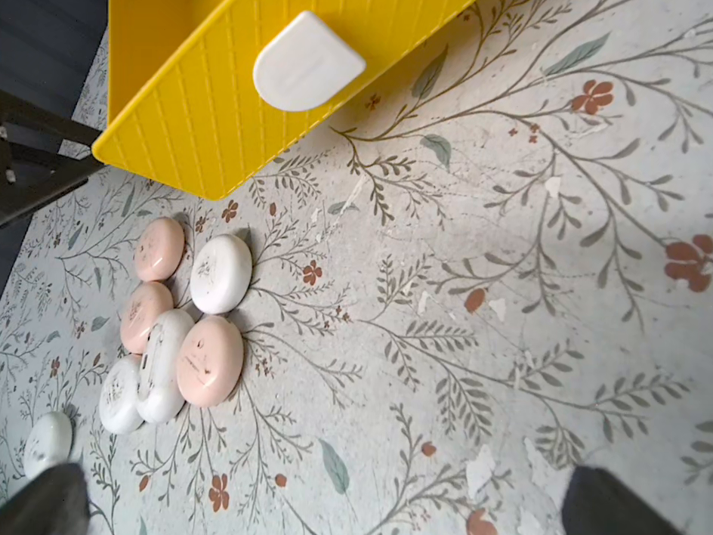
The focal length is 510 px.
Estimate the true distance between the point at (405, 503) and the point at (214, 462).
13.1 cm.

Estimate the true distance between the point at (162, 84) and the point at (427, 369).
15.8 cm.

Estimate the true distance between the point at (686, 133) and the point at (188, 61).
18.7 cm.

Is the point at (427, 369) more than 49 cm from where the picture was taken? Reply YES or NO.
NO.

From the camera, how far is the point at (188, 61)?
17.9 cm.

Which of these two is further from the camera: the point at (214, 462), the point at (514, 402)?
The point at (214, 462).

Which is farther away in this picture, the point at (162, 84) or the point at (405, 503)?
The point at (405, 503).

